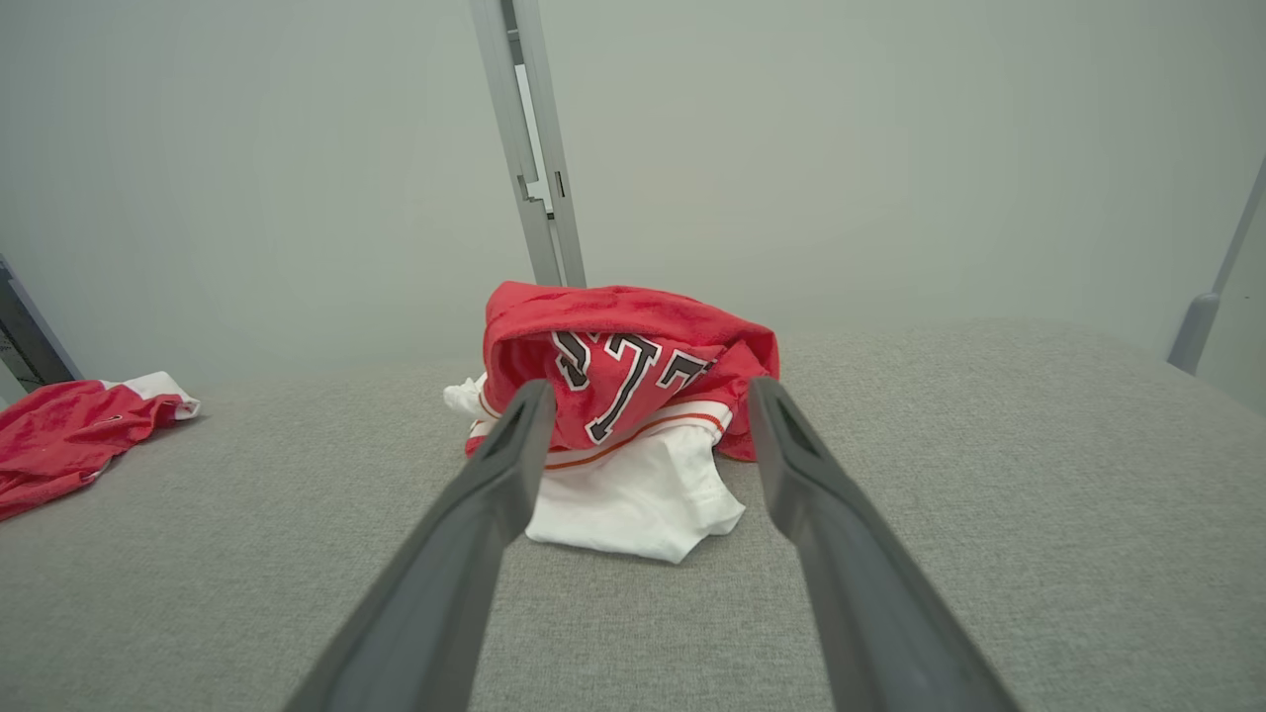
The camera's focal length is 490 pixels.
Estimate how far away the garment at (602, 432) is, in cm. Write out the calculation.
Real span: about 13.3 cm
Endpoints: (585, 546), (626, 287)
Span in pixels = sqrt((626 - 585)^2 + (546 - 287)^2) = 262 px
Depth = focal length * real span / span in pixels = 490 * 13.3 / 262 = 24.9 cm
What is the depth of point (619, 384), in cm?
23.2
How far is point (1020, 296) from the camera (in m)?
0.70
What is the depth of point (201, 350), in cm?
86.1
